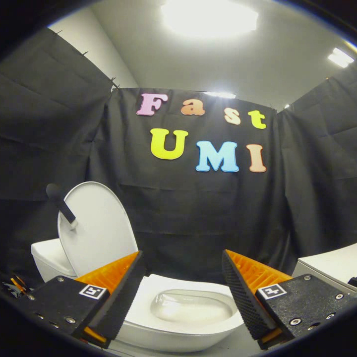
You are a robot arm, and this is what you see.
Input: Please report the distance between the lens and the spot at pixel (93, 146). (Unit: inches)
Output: Around 47.0in.
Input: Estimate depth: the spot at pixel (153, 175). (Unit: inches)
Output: Depth: 49.2in.
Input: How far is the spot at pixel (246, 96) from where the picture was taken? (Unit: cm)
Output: Estimated at 270.9cm.
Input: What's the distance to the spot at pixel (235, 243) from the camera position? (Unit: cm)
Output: Its depth is about 114.9cm.
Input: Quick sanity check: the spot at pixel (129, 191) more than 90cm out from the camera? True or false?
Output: true
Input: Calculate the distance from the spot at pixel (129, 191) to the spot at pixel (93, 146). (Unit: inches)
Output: About 21.0in apart.
